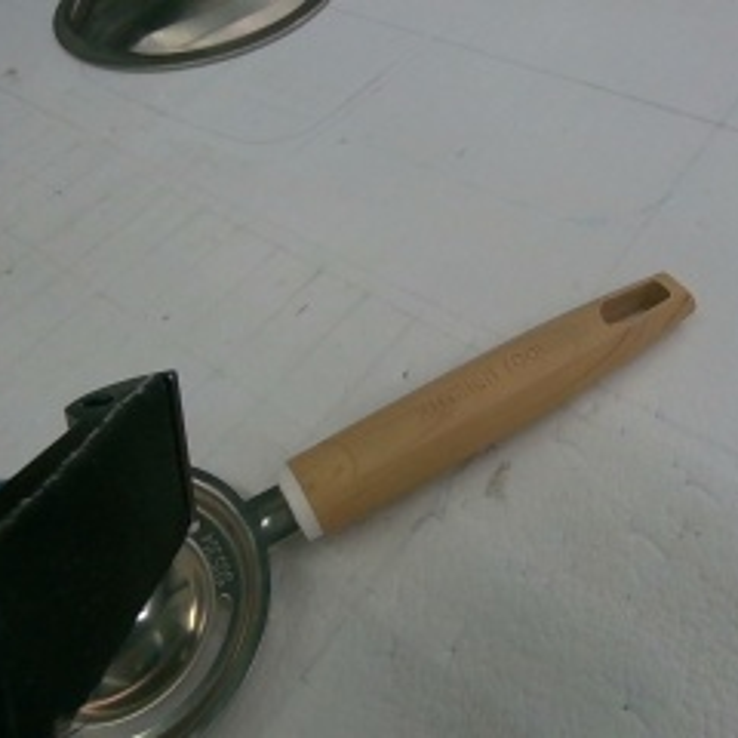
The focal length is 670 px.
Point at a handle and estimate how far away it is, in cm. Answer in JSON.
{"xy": [352, 475], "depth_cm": 15.4}
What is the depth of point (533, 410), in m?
0.169
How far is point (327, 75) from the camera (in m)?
0.282
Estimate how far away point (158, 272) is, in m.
0.223
